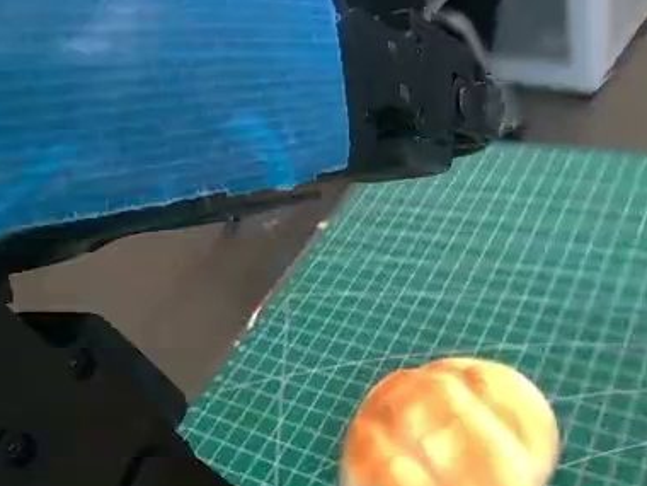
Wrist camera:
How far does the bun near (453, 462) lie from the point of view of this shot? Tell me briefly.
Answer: About 20.4 centimeters from the camera.
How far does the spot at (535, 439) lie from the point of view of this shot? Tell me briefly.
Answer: About 21.1 centimeters from the camera.
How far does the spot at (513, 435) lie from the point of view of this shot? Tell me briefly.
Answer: About 21.0 centimeters from the camera.
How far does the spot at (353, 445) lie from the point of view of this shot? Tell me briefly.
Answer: About 22.4 centimeters from the camera.
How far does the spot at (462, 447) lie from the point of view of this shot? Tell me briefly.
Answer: About 20.6 centimeters from the camera.
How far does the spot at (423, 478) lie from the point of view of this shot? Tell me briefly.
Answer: About 20.4 centimeters from the camera.
